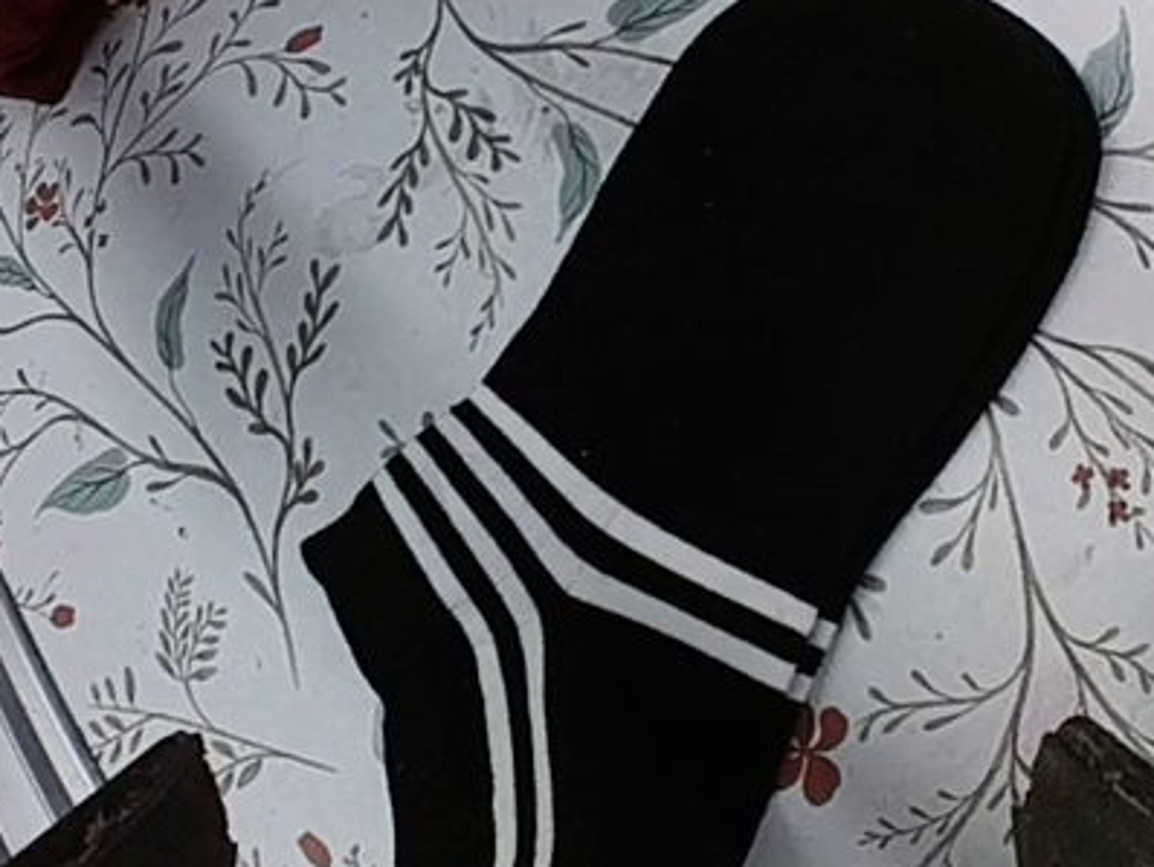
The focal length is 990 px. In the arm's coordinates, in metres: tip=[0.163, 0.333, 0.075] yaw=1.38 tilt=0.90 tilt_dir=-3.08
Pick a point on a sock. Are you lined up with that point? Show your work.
Sock: at (587, 584)
Spot straight below the gripper: (738, 758)
Offset right in the image: about -0.024 m
Offset up in the image: about 0.030 m
Image right, in the arm's axes = (cos(yaw), sin(yaw)) = (cos(1.38), sin(1.38)) = (0.190, 0.982)
Image up, in the arm's axes = (-sin(yaw), cos(yaw)) = (-0.982, 0.190)
Move = offset right * image right + offset up * image up = -0.024 * (0.190, 0.982) + 0.030 * (-0.982, 0.190) = (-0.034, -0.018) m
New position = tip + move = (0.163, 0.333) + (-0.034, -0.018) = (0.129, 0.315) m
Distance to move = sqrt((-0.034)^2 + (-0.018)^2) = 0.038 m
Lined up (within 0.02 m)? 0.038 >= 0.02, so no
